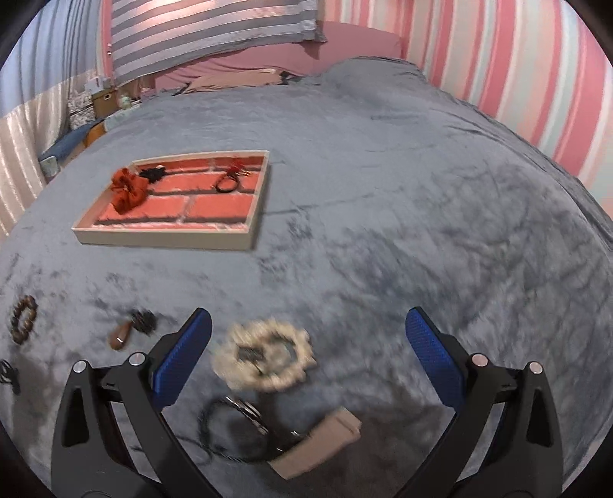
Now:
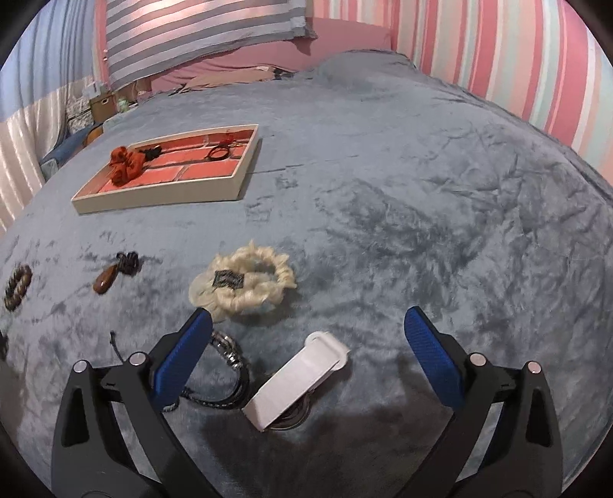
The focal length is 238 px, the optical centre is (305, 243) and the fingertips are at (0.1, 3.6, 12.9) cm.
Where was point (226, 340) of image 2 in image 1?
[253, 411]
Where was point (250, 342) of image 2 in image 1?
[273, 408]
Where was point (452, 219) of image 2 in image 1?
[460, 278]
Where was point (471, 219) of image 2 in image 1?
[477, 277]
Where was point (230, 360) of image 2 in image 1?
[255, 424]
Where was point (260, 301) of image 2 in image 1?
[285, 384]
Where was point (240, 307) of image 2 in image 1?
[267, 388]
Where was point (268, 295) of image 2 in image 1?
[292, 377]
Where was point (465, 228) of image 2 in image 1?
[470, 288]
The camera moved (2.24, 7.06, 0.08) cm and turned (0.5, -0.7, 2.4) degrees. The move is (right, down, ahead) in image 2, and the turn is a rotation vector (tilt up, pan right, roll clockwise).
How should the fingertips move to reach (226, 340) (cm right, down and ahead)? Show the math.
Same point in image 1: (253, 411)
Lens distortion: too large to triangulate
Estimated depth ≈ 15.5 cm
Right of the camera ≈ -5.7 cm
Down from the camera ≈ 7.0 cm
From the fingertips = (right, down, depth) - fingertips = (-5.7, 7.0, 15.5) - (0.1, 3.6, 12.9) = (-5.8, 3.4, 2.6) cm
Between the fingers? no
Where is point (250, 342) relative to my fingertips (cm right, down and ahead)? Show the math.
Same point in image 1: (273, 408)
Lens distortion: too large to triangulate
Estimated depth ≈ 16.9 cm
Right of the camera ≈ -4.3 cm
Down from the camera ≈ 7.6 cm
From the fingertips = (right, down, depth) - fingertips = (-4.3, 7.6, 16.9) - (0.1, 3.6, 12.9) = (-4.4, 4.0, 4.0) cm
Between the fingers? no
